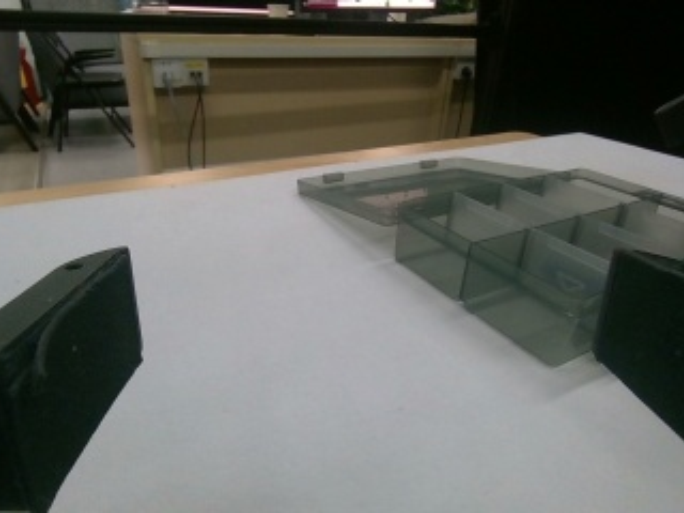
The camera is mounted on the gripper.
The estimated depth of the wooden counter at (291,97) from the camera is 157.1 cm.
The estimated depth of the box at (548,257) from the camera is 27.1 cm.
The estimated depth of the spot at pixel (157,362) from the camera is 21.5 cm.
The estimated depth of the spot at pixel (255,238) from the camera is 33.7 cm.
The estimated depth of the spot at pixel (488,80) from the camera is 128.0 cm.
